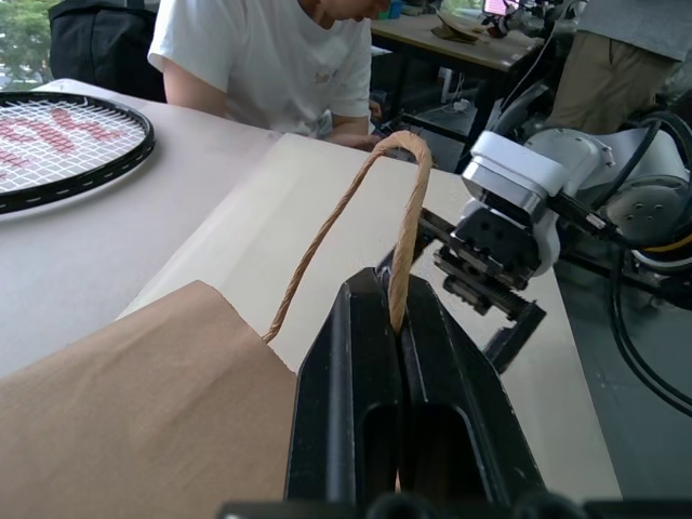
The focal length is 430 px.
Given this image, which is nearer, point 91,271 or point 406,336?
point 406,336

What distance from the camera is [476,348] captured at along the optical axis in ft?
0.227

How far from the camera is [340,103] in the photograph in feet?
3.024

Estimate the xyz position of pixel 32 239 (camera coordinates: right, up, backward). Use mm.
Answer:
(-276, 21, -367)

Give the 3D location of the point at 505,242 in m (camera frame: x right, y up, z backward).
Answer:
(0.088, 0.011, -0.235)

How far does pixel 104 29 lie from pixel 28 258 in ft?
1.987

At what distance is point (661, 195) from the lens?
283 mm

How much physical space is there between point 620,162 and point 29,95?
0.682 m

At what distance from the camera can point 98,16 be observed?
0.769 metres

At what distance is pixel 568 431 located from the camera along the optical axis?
1.000ft

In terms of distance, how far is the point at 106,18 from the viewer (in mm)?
769

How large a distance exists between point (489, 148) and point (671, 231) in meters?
0.164

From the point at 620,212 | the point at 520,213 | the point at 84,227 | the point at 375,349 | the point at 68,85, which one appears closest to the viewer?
the point at 375,349

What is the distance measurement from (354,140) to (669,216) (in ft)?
2.246

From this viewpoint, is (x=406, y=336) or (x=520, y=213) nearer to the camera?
(x=406, y=336)

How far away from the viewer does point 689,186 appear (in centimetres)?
27.9

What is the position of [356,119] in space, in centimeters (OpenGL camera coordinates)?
(2.0, 32.2, -94.8)

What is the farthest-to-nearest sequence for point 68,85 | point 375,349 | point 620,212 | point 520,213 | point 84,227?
point 68,85, point 84,227, point 620,212, point 520,213, point 375,349

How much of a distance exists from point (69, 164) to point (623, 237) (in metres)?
0.517

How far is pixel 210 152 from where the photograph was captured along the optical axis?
1.826 feet

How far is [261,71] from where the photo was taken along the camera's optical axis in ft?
2.437

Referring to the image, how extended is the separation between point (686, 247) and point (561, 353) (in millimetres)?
122

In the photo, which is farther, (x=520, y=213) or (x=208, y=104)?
(x=208, y=104)
